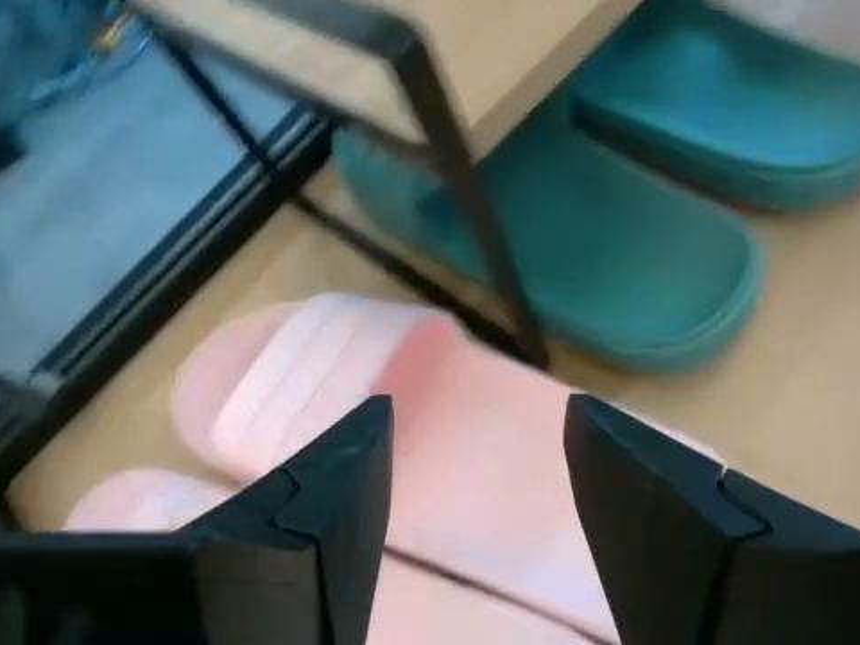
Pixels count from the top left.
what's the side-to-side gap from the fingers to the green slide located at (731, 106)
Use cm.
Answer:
13.9cm right
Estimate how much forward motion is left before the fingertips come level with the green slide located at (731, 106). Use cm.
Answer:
19.7cm
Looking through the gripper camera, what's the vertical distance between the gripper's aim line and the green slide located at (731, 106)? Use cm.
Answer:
6.1cm up
